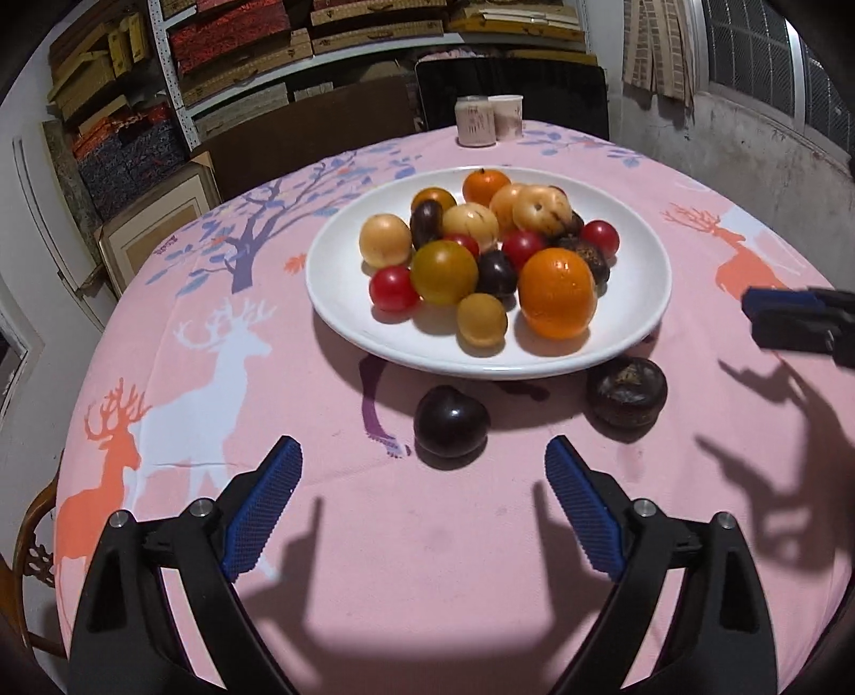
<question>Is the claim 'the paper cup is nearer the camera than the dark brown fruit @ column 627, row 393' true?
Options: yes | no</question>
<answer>no</answer>
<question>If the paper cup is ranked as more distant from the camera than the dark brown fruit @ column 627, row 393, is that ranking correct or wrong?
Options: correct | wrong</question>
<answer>correct</answer>
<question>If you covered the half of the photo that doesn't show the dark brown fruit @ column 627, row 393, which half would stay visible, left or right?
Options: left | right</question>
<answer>right</answer>
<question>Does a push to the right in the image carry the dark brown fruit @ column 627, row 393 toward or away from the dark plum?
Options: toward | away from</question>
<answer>away from</answer>
